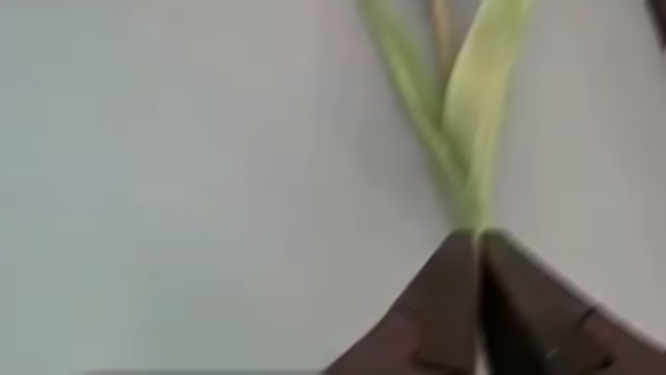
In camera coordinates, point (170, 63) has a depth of 7.7in.
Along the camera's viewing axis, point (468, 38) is 6.7in out.
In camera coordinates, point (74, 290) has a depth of 8.2in.
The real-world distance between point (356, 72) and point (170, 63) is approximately 2.4in.
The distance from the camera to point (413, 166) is 7.4in.
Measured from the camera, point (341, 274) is 7.7in away.
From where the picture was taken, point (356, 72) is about 7.4in away.
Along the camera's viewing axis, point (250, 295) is 7.9in out.
